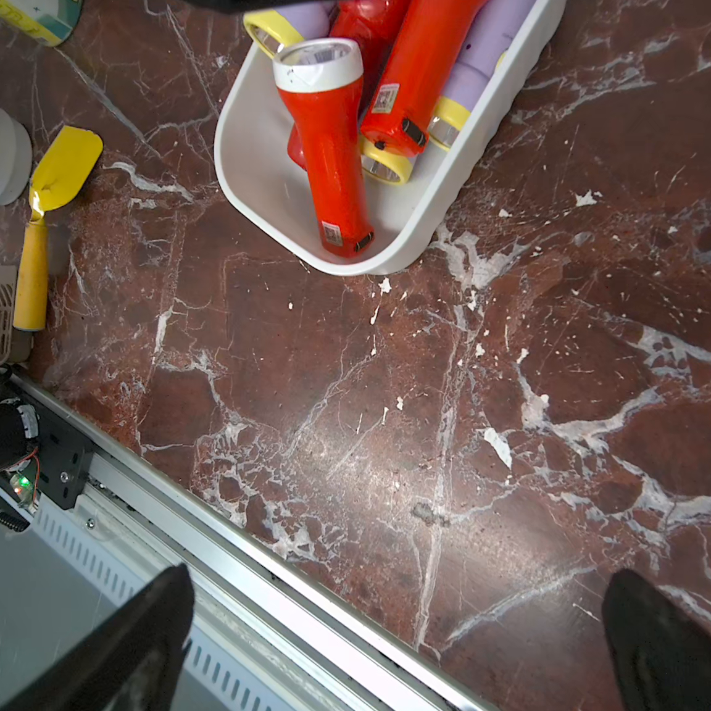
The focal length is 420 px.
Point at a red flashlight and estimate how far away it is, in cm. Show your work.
Pixel: (438, 10)
Edges: (396, 42), (452, 67)
Apparent size = √((452 − 396)² + (67 − 42)²) = 61 px
Actual size ≈ 3.4 cm
Depth = focal length × actual size / apparent size = 420 × 3.4 / 61 = 23.4 cm
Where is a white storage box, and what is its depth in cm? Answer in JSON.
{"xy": [261, 179], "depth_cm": 31.2}
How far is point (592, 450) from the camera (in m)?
0.26
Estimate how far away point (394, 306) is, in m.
0.31
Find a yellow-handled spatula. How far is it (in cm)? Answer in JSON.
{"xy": [72, 153], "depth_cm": 41.5}
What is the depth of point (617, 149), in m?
0.26
